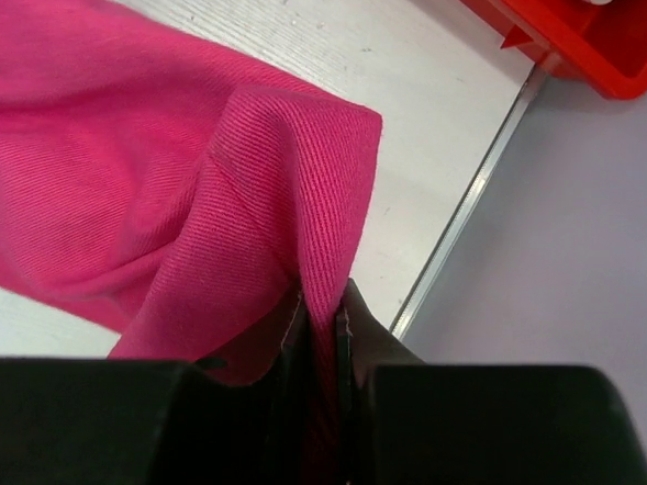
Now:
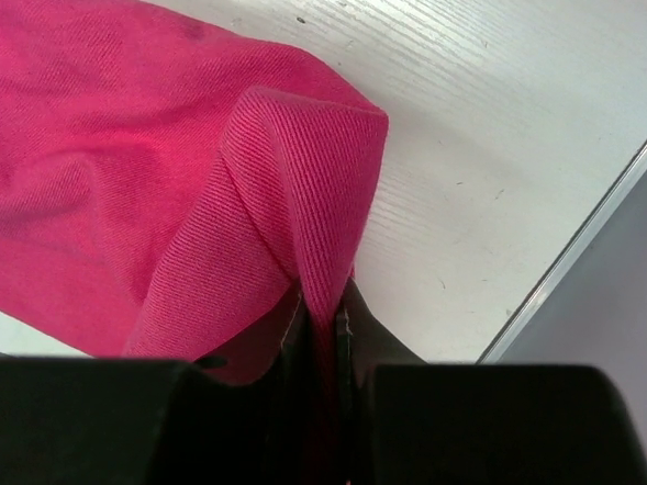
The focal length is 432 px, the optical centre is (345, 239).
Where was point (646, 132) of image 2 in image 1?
[474, 167]
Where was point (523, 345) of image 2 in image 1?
[413, 327]
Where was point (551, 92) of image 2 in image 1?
[414, 140]
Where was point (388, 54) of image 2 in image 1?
hidden
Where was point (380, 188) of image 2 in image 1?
hidden
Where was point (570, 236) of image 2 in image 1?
[436, 240]
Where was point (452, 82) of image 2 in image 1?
hidden
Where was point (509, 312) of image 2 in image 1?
[400, 301]
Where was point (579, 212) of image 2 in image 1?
[440, 222]
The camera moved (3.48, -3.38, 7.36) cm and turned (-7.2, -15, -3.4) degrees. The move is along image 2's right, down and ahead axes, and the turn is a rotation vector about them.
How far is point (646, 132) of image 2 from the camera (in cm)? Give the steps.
Match in image 1: (474, 167)
Lens distortion: small
Without the rotation = (474, 167) rotated by (7.2, 15, 3.4) degrees = (625, 109)
Parallax in y = 109 - 132 = -23 px
Pixels from centre = 109 - 239 = -130 px
Depth = (focal length * move down - pixels from centre * move ahead) / parallax = (432 * (-3.38) - (-130) * 7.36) / (-23) = (-1460.16 - (-956.8)) / (-23) = -503.36 / (-23) = 21.9 cm
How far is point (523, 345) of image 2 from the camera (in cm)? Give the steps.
Match in image 1: (413, 327)
Lens distortion: small
Without the rotation = (413, 327) rotated by (7.2, 15, 3.4) degrees = (530, 284)
Parallax in y = 284 - 345 = -61 px
Pixels from centre = 284 - 239 = 45 px
Depth = (focal length * move down - pixels from centre * move ahead) / parallax = (432 * (-3.38) - 45 * 7.36) / (-61) = (-1460.16 - 331.2) / (-61) = -1791.36 / (-61) = 29.4 cm
